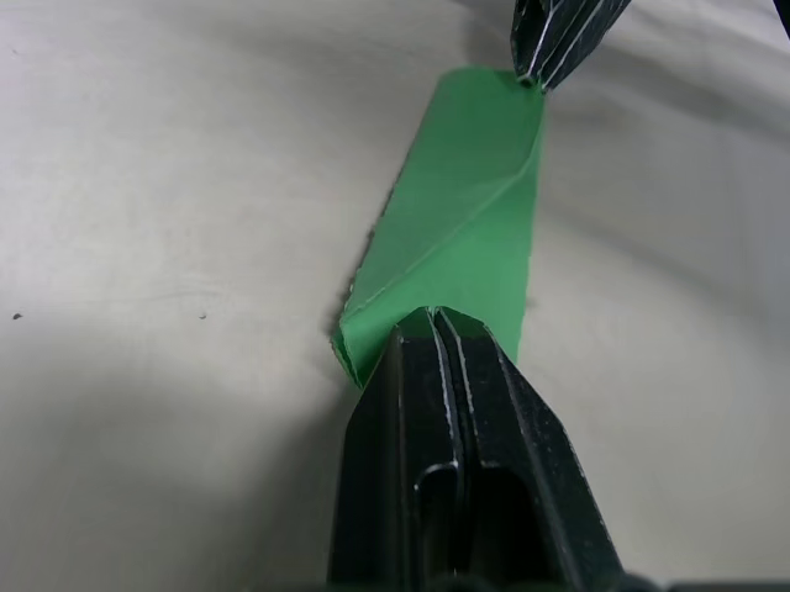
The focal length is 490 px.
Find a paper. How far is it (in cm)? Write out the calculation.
Position in the image: (463, 209)
Edge pixels: (376, 222), (531, 240)
Span in the image = √((531 − 376)² + (240 − 222)²) = 156 px
Physical span ≈ 4.0 cm
Depth = focal length × physical span ÷ span in the image = 490 × 4.0 ÷ 156 = 12.6 cm
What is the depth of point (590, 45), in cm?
14.8
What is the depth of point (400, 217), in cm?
11.7
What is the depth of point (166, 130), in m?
0.119
